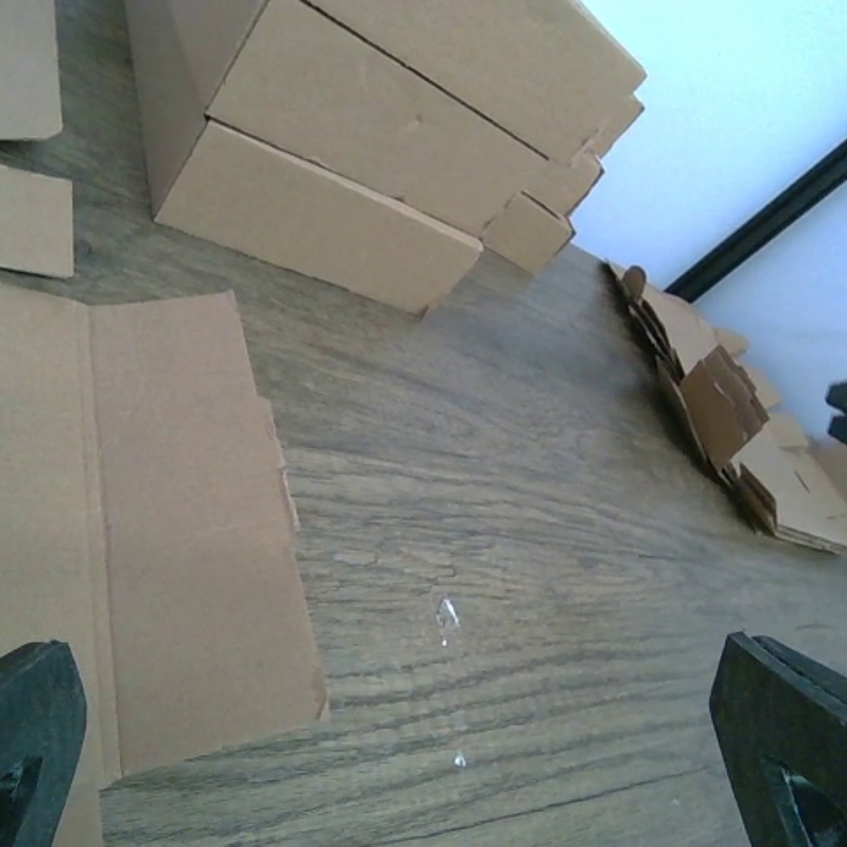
offset from gripper axis to the box at (x=537, y=66): right by 0.067 meters, up by 0.091 meters
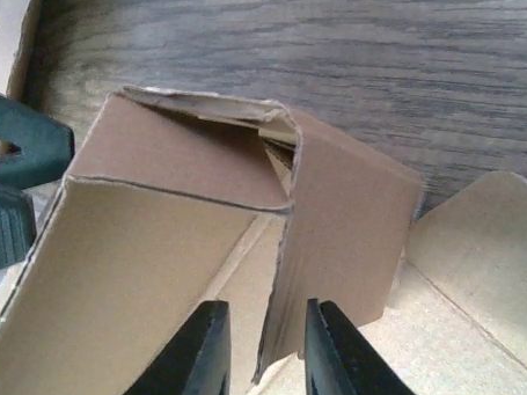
offset from gripper axis to the paper box at (x=175, y=175): left by 0.018 meters, up by 0.032 meters
